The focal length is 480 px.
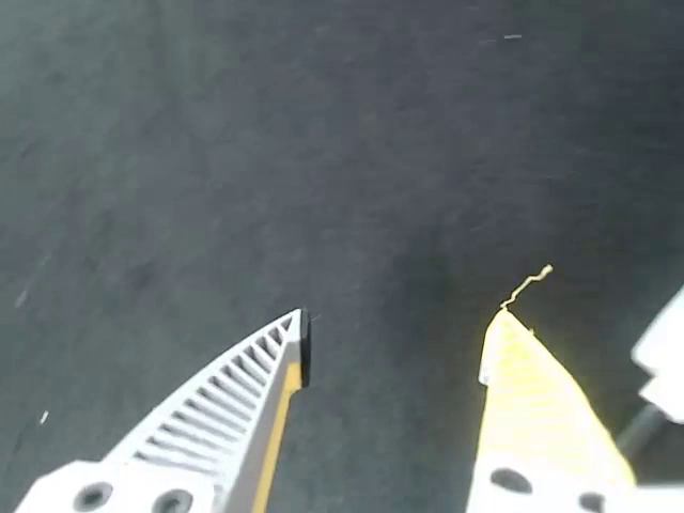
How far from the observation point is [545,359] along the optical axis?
4.40 inches

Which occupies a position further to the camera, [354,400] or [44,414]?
[44,414]

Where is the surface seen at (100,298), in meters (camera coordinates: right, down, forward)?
(-0.095, 0.020, 0.202)

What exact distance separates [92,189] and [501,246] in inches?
6.72

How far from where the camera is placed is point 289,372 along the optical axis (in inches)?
4.43

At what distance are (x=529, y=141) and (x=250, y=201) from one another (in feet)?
0.35

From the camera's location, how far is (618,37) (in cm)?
17.4

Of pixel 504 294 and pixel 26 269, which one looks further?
pixel 26 269

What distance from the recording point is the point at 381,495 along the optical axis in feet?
0.54

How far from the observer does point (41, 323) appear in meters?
0.21

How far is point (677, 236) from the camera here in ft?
0.52

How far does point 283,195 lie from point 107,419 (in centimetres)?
11.2

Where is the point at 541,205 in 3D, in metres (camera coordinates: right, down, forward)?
(0.073, -0.016, 0.169)

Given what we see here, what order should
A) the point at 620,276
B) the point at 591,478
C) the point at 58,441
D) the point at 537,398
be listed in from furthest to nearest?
the point at 58,441 > the point at 620,276 > the point at 537,398 > the point at 591,478

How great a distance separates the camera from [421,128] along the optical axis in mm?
184

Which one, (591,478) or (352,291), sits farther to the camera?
(352,291)

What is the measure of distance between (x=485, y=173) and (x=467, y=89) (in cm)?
3.4

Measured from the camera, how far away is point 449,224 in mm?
175

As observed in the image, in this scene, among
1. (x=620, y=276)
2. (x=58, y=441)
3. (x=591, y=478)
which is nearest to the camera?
(x=591, y=478)

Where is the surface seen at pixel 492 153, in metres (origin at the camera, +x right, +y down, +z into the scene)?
(0.058, -0.035, 0.176)

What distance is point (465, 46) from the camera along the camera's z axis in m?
0.19

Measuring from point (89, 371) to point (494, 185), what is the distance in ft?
0.57

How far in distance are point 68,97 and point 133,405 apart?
142 millimetres
